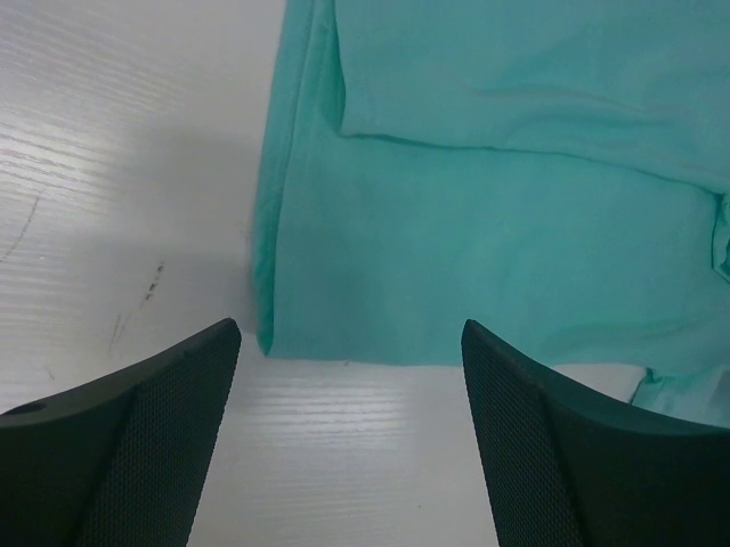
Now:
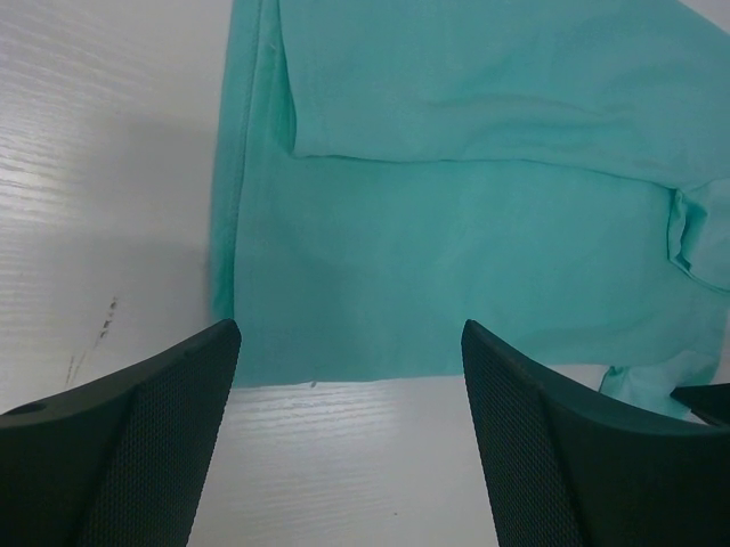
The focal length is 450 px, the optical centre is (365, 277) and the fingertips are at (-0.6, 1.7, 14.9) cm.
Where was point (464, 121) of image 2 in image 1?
[509, 110]
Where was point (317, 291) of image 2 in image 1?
[354, 270]
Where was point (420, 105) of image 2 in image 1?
[466, 91]
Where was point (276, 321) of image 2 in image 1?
[313, 296]
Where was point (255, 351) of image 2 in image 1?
[291, 324]
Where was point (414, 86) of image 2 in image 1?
[461, 71]
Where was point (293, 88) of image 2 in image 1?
[344, 65]
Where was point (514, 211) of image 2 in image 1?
[554, 205]
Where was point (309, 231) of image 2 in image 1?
[350, 210]
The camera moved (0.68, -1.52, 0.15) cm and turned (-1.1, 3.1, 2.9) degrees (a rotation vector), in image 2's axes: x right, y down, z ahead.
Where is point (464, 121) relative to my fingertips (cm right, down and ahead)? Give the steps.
Same point in image 1: (509, 110)
Lens distortion: small
Without the rotation = (509, 110) rotated by (1.1, -3.1, -2.9) degrees = (475, 96)
Parallax in y = 96 - 121 = -25 px
Pixels from centre = 96 - 277 = -181 px
Depth = (focal length * move down - pixels from centre * move ahead) / parallax = (450 * (-1.52) - (-181) * 0.15) / (-25) = (-684 - (-27.15)) / (-25) = -656.85 / (-25) = 26.3 cm
Right of the camera = (x - centre x) * depth / focal length = (464 - 365) * 26.3 / 450 = 5.8 cm
Down from the camera = (y - centre y) * depth / focal length = (121 - 277) * 26.3 / 450 = -9.1 cm
Offset = (right, down, depth) - fingertips = (5.8, -9.1, 26.3) - (-0.6, 1.7, 14.9) = (6.4, -10.8, 11.4) cm
If I closed now, would that point be between the fingertips? no
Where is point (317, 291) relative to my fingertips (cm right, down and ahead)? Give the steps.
Same point in image 1: (354, 270)
Lens distortion: small
Without the rotation = (354, 270) rotated by (1.1, -3.1, -2.9) degrees = (329, 263)
Parallax in y = 263 - 291 = -28 px
Pixels from centre = 263 - 277 = -14 px
Depth = (focal length * move down - pixels from centre * move ahead) / parallax = (450 * (-1.52) - (-14) * 0.15) / (-28) = (-684 - (-2.1)) / (-28) = -681.9 / (-28) = 24.4 cm
Right of the camera = (x - centre x) * depth / focal length = (317 - 365) * 24.4 / 450 = -2.6 cm
Down from the camera = (y - centre y) * depth / focal length = (291 - 277) * 24.4 / 450 = 0.8 cm
Offset = (right, down, depth) - fingertips = (-2.6, 0.8, 24.4) - (-0.6, 1.7, 14.9) = (-2.0, -0.9, 9.5) cm
If I closed now, would that point be between the fingertips? no
